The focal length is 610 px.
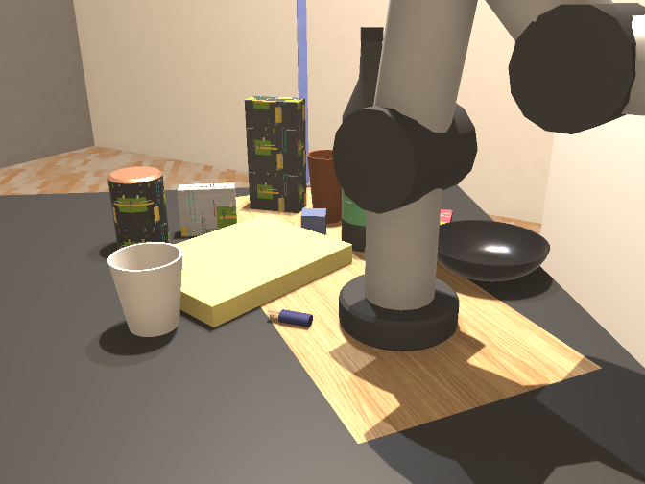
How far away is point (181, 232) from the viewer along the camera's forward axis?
36.24 inches

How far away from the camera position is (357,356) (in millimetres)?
616

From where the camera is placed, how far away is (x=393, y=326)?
610 mm

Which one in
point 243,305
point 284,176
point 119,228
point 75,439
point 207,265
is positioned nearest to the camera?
point 75,439

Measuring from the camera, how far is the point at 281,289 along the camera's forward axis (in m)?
0.74

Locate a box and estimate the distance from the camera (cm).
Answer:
[206, 207], 91.0 cm

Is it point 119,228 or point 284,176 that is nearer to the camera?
point 119,228

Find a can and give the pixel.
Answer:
[138, 205]

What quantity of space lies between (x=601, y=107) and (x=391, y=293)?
0.27 meters

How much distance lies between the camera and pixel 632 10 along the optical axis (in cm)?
49.2

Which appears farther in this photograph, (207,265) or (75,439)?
(207,265)

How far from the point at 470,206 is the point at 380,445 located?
0.63 m

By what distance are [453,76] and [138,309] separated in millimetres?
391

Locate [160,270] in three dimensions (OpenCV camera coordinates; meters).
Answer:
(-0.165, 0.029, 0.621)

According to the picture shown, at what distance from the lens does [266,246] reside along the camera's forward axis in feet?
2.68

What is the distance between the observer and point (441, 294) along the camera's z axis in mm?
666

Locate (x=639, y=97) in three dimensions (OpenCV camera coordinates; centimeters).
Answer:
(24.1, -11.0, 45.8)

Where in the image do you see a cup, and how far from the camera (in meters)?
[324,184], 0.943 meters

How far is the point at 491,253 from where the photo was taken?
2.769 ft

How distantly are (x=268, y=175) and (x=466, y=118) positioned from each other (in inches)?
18.36

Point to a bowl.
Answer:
(489, 250)
